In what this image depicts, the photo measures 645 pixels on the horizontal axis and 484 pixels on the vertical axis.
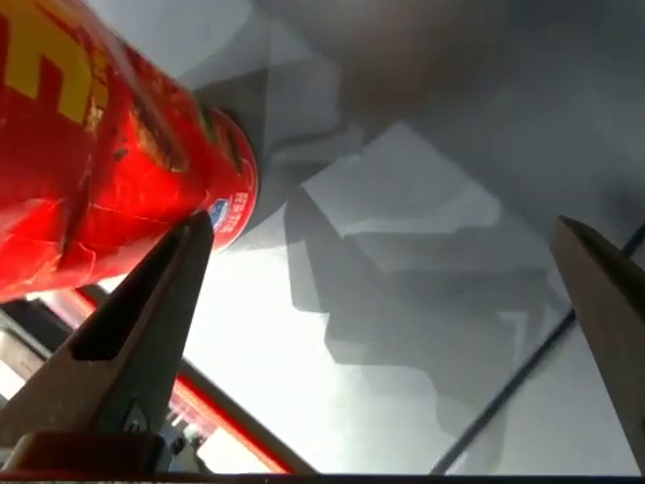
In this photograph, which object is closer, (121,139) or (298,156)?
(121,139)

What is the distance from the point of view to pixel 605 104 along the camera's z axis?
0.580 feet

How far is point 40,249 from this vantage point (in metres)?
0.08

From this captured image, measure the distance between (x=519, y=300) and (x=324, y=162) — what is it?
10.0 centimetres

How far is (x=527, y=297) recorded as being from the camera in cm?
17.8

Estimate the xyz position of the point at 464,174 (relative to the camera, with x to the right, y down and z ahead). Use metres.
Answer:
(0.060, -0.029, 0.181)

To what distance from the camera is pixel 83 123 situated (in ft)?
0.27

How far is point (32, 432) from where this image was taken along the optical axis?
6.6 centimetres

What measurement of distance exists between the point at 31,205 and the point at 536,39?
19.1cm

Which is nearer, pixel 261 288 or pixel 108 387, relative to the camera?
pixel 108 387

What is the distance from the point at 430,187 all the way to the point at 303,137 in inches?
2.28

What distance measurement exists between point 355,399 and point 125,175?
5.15 inches

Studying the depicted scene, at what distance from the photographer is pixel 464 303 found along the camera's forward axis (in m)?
0.18

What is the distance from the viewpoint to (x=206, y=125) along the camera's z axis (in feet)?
0.46

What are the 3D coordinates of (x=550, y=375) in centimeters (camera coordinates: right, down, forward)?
(9.5, 5.6, 17.7)

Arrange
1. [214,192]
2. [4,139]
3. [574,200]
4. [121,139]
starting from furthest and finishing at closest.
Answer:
[574,200]
[214,192]
[121,139]
[4,139]

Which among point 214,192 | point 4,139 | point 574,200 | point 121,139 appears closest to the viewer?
point 4,139

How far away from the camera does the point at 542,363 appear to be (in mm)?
177

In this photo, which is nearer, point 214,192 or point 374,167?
point 214,192

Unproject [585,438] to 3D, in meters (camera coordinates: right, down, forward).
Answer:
(0.110, 0.082, 0.175)

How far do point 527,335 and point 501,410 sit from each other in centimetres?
3.3

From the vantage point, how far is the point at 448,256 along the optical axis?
0.18 meters

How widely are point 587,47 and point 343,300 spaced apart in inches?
5.88
